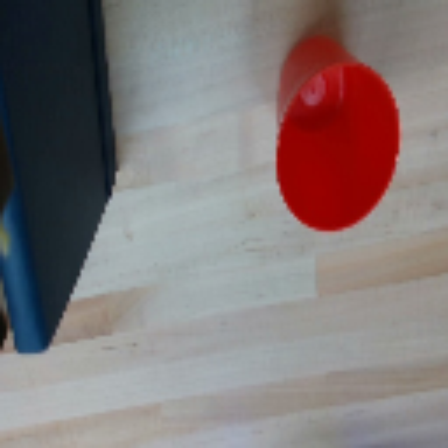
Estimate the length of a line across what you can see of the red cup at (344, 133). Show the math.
Actual size ≈ 8.8 cm
Edges: (278, 133), (397, 133)
Size in pixels = 397 − 278 = 119 px
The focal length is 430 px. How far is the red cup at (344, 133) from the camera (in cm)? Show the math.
Depth = focal length × actual size ÷ size in pixels = 430 × 8.8 ÷ 119 = 31.8 cm
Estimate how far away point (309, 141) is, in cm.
34.8
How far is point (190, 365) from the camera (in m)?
0.440
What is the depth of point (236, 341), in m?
0.429
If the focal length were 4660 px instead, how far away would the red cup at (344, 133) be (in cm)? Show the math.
Depth = focal length × actual size ÷ size in pixels = 4660 × 8.8 ÷ 119 = 344.6 cm
